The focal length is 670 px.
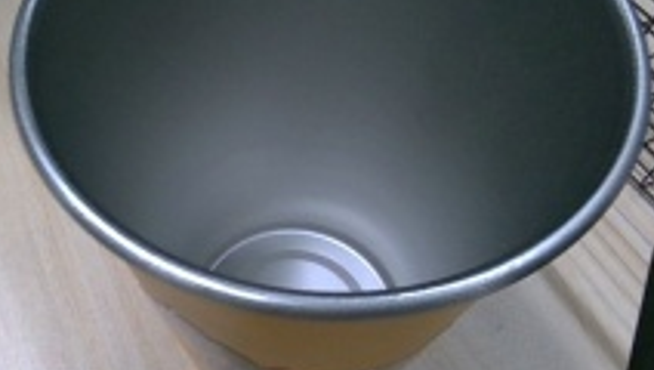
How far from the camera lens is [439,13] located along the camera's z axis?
128 mm

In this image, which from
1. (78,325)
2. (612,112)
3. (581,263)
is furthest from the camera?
(581,263)

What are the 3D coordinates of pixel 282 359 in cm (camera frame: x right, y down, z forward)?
(-0.7, 2.6, 9.9)

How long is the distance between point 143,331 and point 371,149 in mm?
82

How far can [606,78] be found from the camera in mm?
99

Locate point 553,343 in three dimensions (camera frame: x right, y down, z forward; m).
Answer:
(0.061, 0.044, 0.192)

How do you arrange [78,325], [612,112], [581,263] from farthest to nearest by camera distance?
[581,263]
[78,325]
[612,112]

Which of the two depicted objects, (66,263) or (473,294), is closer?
(473,294)

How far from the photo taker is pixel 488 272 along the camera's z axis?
0.075 m

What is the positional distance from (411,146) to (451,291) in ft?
0.277

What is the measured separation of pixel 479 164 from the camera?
5.39 inches

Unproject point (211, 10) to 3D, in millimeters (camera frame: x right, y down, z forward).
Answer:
(-23, -34, 131)

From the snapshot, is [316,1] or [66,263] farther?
[66,263]

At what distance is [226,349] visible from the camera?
104mm

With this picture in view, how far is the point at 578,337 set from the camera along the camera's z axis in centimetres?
19.4

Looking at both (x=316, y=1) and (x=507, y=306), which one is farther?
(x=507, y=306)

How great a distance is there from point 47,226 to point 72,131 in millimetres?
109

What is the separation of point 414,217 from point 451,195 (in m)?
0.021

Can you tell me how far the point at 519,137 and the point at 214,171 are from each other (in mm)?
76

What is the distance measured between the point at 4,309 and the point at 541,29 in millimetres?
156

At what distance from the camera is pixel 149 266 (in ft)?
0.235

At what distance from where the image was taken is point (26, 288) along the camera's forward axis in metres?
0.186

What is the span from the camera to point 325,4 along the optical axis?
0.135 meters
